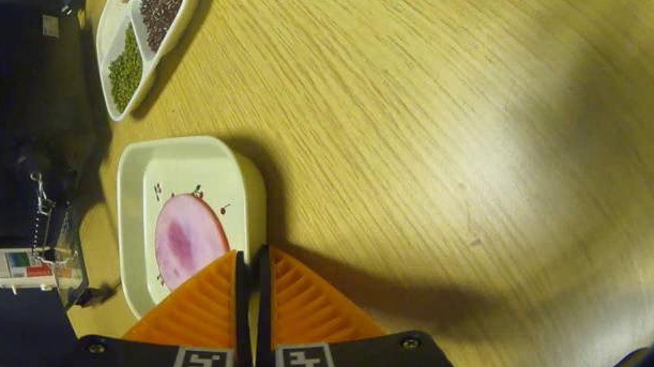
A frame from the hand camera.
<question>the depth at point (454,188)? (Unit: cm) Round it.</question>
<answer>Looks like 11 centimetres.</answer>
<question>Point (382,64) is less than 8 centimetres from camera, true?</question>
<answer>no</answer>
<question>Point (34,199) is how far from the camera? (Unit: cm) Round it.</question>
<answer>Roughly 31 centimetres from the viewpoint.</answer>
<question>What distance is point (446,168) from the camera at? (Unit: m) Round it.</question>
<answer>0.11 metres from the camera.</answer>
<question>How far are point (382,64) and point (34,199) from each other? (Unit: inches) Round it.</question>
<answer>That's roughly 17 inches.</answer>
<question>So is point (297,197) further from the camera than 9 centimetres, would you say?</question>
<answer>yes</answer>
